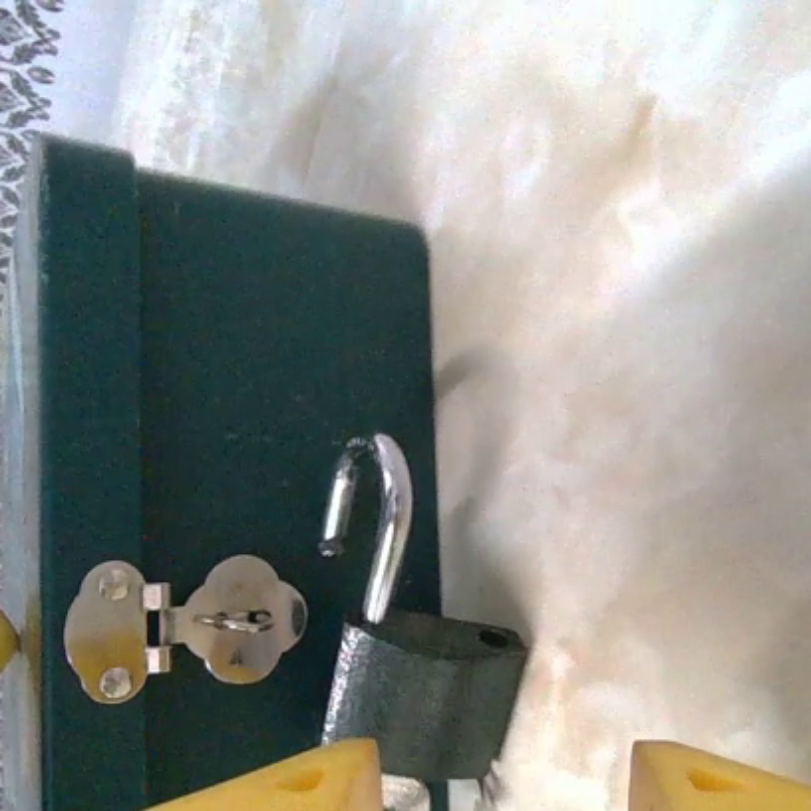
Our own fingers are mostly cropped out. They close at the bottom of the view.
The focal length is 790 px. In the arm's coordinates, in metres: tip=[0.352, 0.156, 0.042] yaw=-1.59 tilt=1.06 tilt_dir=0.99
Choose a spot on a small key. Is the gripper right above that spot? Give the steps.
Small key: pixel (406, 802)
Where the gripper would land: (690, 738)
Offset right in the image ≈ -0.057 m
Offset up in the image ≈ -0.023 m
Image right, in the arm's axes = (cos(yaw), sin(yaw)) = (cos(-1.59), sin(-1.59)) = (-0.019, -1.000)
Image up, in the arm's axes = (-sin(yaw), cos(yaw)) = (1.000, -0.019)
Move = offset right × image right + offset up × image up = -0.057 × (-0.019, -1.000) + (-0.023) × (1.000, -0.019) = (-0.022, 0.057) m
Target = tip + move = (0.352, 0.156) + (-0.022, 0.057) = (0.330, 0.213) m
Length of the move = √((-0.022)² + 0.057²) = 0.061 m
Lined up (within 0.02 m)? 0.061 ≥ 0.02, so no
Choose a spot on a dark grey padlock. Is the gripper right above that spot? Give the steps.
Dark grey padlock: pixel (426, 696)
Where the gripper would land: (690, 738)
Offset right in the image ≈ -0.042 m
Offset up in the image ≈ 0.000 m
Image right, in the arm's axes = (cos(yaw), sin(yaw)) = (cos(-1.59), sin(-1.59)) = (-0.019, -1.000)
Image up, in the arm's axes = (-sin(yaw), cos(yaw)) = (1.000, -0.019)
Move = offset right × image right + offset up × image up = -0.042 × (-0.019, -1.000) + 0.000 × (1.000, -0.019) = (0.001, 0.042) m
Target = tip + move = (0.352, 0.156) + (0.001, 0.042) = (0.353, 0.198) m
Length of the move = √(0.001² + 0.042²) = 0.042 m
Lined up (within 0.02 m)? 0.042 ≥ 0.02, so no
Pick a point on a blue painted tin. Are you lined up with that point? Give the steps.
Blue painted tin: pixel (245, 440)
Where the gripper would land: (690, 738)
Offset right in the image ≈ -0.075 m
Offset up in the image ≈ 0.046 m
Image right, in the arm's axes = (cos(yaw), sin(yaw)) = (cos(-1.59), sin(-1.59)) = (-0.019, -1.000)
Image up, in the arm's axes = (-sin(yaw), cos(yaw)) = (1.000, -0.019)
Move = offset right × image right + offset up × image up = -0.075 × (-0.019, -1.000) + 0.046 × (1.000, -0.019) = (0.047, 0.074) m
Target = tip + move = (0.352, 0.156) + (0.047, 0.074) = (0.399, 0.230) m
Length of the move = √(0.047² + 0.074²) = 0.088 m
Lined up (within 0.02 m)? 0.088 ≥ 0.02, so no
